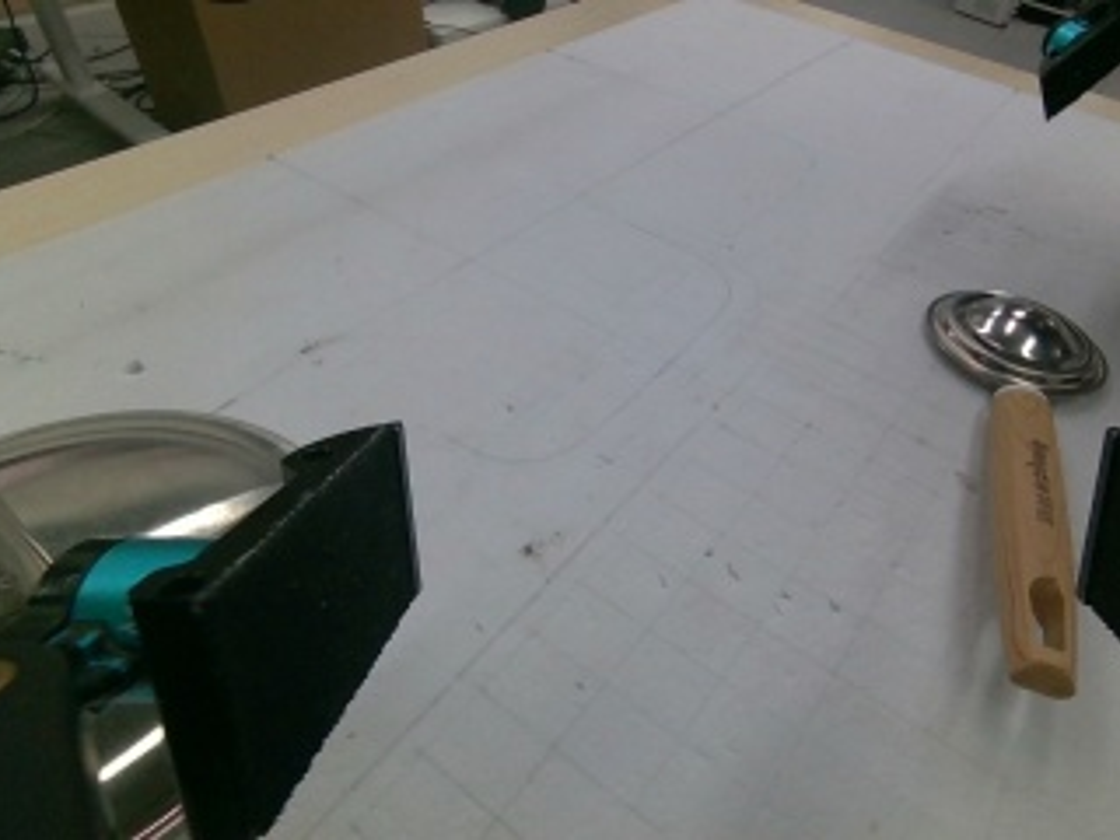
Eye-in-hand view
Question: Would panning the wrist camera slightly left bring the light wooden handle nearer the image centre?
Answer: No.

Question: Cropping in from just one edge, from which edge, bottom or top, would the light wooden handle survive longer than the ladle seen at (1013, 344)?
Answer: Top.

Question: Would the centre of the photo get closer to the ladle if the ladle were nudged slightly leftward?
Answer: Yes.

